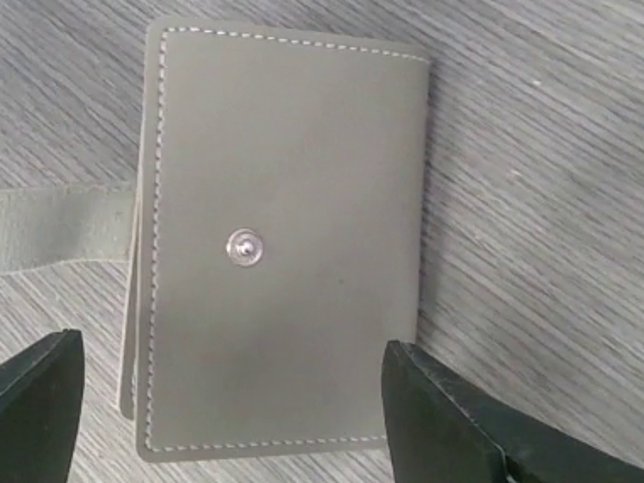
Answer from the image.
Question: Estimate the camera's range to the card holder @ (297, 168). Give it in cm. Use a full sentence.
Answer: The card holder @ (297, 168) is at a depth of 18 cm.

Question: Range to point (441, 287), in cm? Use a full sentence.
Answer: The z-distance from the camera to point (441, 287) is 20 cm.

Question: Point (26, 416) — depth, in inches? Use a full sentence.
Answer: Seen from the camera, point (26, 416) lies at a depth of 4 in.

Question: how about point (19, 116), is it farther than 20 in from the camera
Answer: nope

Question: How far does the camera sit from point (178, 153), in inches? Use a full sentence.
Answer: In camera coordinates, point (178, 153) has a depth of 7 in.

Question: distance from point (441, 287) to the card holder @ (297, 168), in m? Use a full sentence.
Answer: The Euclidean distance from point (441, 287) to the card holder @ (297, 168) measures 0.05 m.

